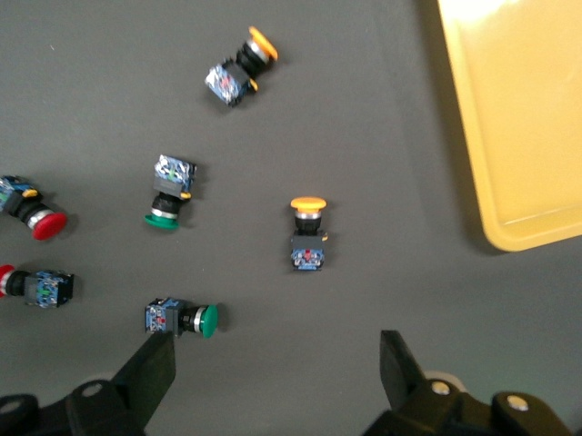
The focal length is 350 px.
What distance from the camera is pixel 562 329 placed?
1.403 feet

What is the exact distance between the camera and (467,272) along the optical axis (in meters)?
0.418

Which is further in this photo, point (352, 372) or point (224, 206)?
point (352, 372)

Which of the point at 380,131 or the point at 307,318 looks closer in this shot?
the point at 380,131

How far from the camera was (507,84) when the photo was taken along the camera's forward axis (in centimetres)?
37.5

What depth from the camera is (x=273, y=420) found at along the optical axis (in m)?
0.460

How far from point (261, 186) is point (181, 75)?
0.494 feet

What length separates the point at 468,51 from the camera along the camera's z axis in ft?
1.214

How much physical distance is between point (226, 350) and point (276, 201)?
0.659 ft

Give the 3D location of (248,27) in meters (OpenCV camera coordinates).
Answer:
(-0.048, -0.207, 0.377)

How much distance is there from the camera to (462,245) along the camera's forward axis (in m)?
0.412

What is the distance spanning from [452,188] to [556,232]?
0.388 ft

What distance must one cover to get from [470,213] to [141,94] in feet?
1.306

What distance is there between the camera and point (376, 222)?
410mm

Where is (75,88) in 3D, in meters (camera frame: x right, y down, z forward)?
(-0.246, -0.147, 0.392)

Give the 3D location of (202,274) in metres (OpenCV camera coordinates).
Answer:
(-0.111, 0.067, 0.427)

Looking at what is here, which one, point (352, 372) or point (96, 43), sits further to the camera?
point (352, 372)

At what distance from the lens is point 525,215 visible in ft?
1.313

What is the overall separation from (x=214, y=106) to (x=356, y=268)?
0.248m

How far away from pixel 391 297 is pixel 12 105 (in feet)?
1.620

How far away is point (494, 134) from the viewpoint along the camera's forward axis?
385mm
